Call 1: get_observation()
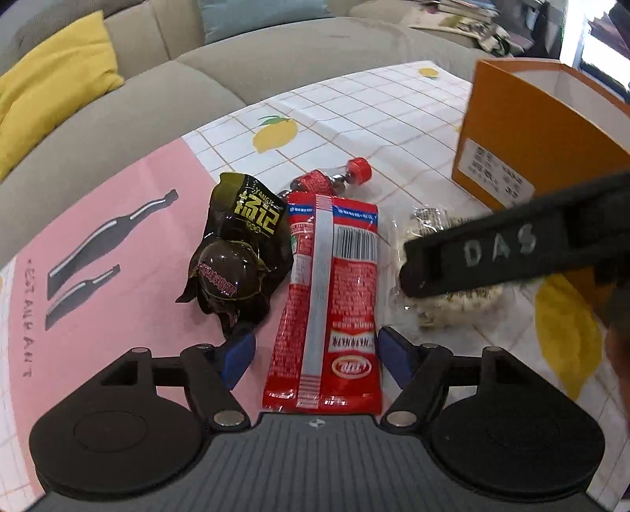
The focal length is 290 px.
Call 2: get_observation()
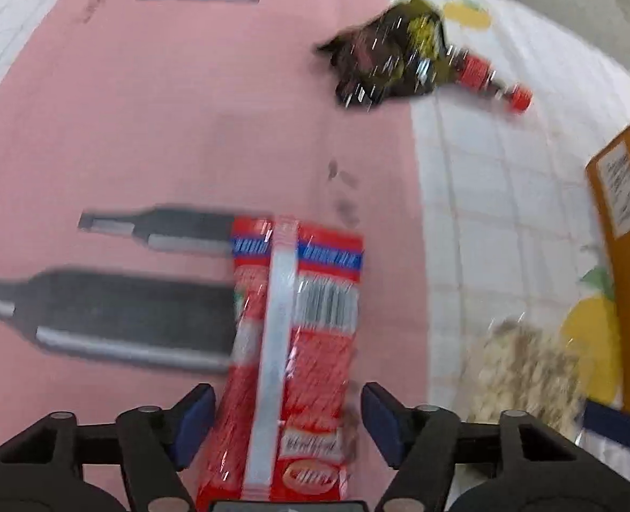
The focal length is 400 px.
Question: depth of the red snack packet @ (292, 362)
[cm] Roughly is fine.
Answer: 16 centimetres.

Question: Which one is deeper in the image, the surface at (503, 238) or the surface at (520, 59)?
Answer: The surface at (520, 59).

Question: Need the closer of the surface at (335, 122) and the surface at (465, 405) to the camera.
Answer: The surface at (465, 405).

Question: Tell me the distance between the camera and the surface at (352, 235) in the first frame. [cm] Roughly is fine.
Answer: 18 centimetres.

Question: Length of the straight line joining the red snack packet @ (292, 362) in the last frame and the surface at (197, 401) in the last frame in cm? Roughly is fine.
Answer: 5 centimetres.

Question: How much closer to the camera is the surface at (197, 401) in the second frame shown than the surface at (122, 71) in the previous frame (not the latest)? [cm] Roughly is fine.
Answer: 51 centimetres.

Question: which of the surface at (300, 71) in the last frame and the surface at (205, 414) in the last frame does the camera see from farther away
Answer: The surface at (300, 71) in the last frame.

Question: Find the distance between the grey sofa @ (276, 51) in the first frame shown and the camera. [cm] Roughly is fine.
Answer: 51 centimetres.

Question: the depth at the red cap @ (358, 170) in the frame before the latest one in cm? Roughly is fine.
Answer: 22 centimetres.

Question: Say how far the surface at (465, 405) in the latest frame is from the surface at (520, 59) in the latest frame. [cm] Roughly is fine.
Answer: 33 centimetres.

